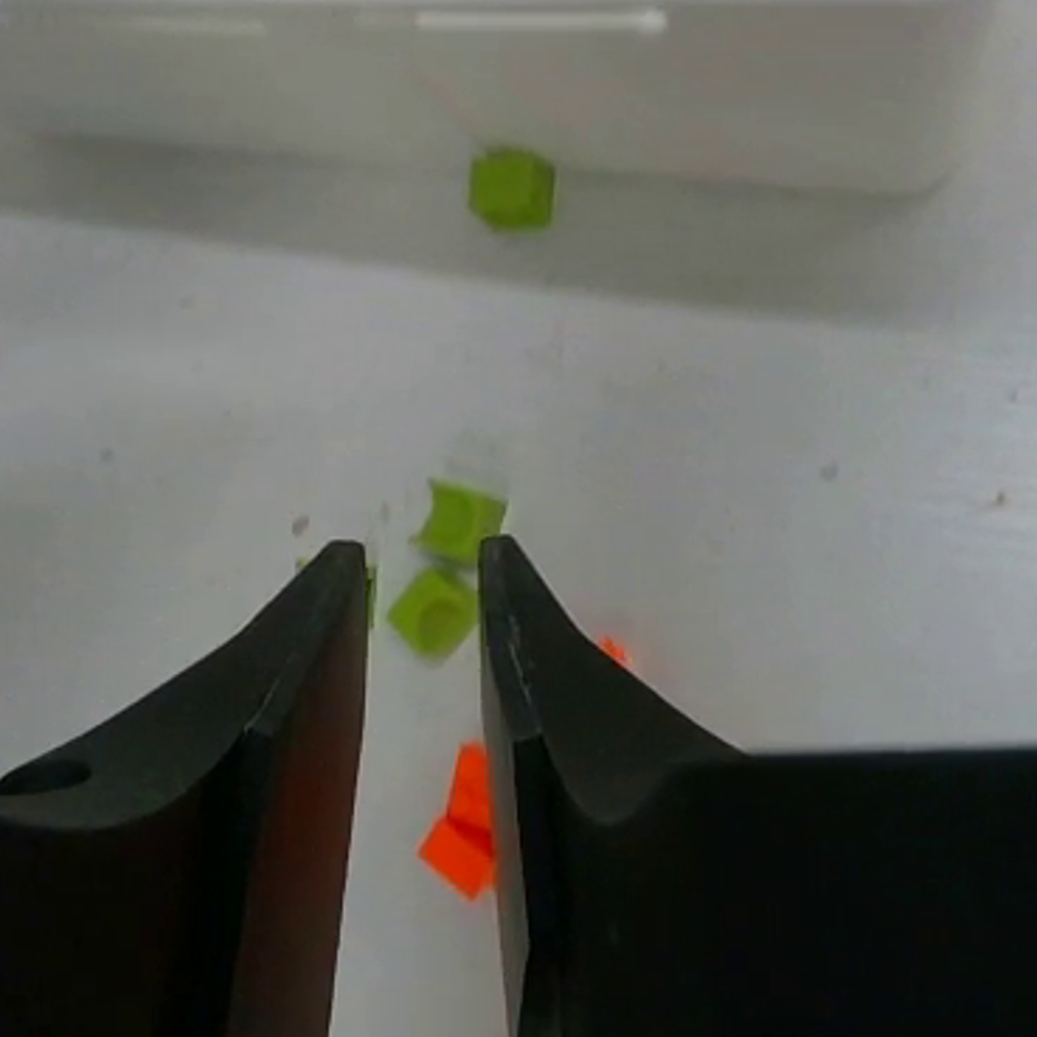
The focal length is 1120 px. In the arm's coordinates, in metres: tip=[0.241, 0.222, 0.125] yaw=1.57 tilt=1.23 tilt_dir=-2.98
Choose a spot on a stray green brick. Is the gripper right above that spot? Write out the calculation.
Stray green brick: at (434, 614)
Where the gripper would land: (648, 646)
Gap right in the image ~ -0.045 m
Gap up in the image ~ 0.008 m
Image right, in the arm's axes = (cos(yaw), sin(yaw)) = (cos(1.57), sin(1.57)) = (0.001, 1.000)
Image up, in the arm's axes = (-sin(yaw), cos(yaw)) = (-1.000, 0.001)
Move = gap right * image right + gap up * image up = -0.045 * (0.001, 1.000) + 0.008 * (-1.000, 0.001) = (-0.008, -0.045) m
New position = tip + move = (0.241, 0.222) + (-0.008, -0.045) = (0.233, 0.177) m
Distance to move = sqrt((-0.008)**2 + (-0.045)**2) = 0.046 m
Lined up (within 0.02 m)? 0.046 >= 0.02, so no
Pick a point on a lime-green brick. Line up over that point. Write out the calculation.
Lime-green brick: at (507, 178)
Where the gripper would land: (648, 646)
Gap right in the image ~ -0.021 m
Gap up in the image ~ 0.109 m
Image right, in the arm's axes = (cos(yaw), sin(yaw)) = (cos(1.57), sin(1.57)) = (0.001, 1.000)
Image up, in the arm's axes = (-sin(yaw), cos(yaw)) = (-1.000, 0.001)
Move = gap right * image right + gap up * image up = -0.021 * (0.001, 1.000) + 0.109 * (-1.000, 0.001) = (-0.109, -0.021) m
New position = tip + move = (0.241, 0.222) + (-0.109, -0.021) = (0.132, 0.201) m
Distance to move = sqrt((-0.109)**2 + (-0.021)**2) = 0.111 m
Already lined up (within 0.02 m)? 0.111 >= 0.02, so no
